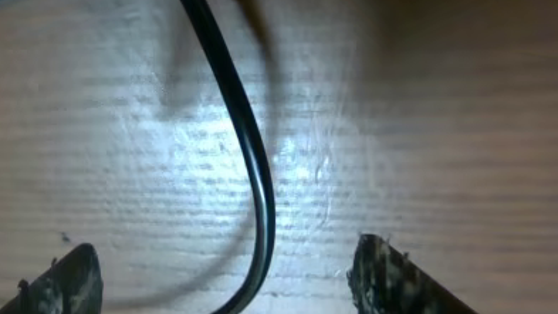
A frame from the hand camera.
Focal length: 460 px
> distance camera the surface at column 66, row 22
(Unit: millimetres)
105
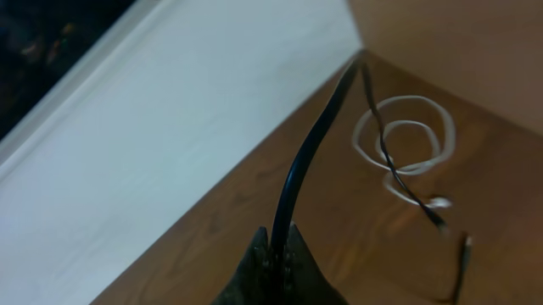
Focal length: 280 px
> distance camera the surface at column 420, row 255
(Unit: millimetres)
433
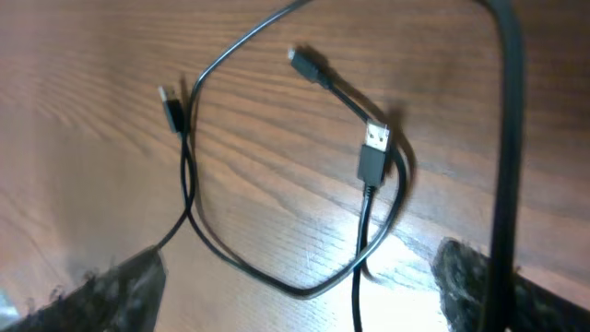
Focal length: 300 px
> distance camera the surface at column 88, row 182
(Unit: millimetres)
379
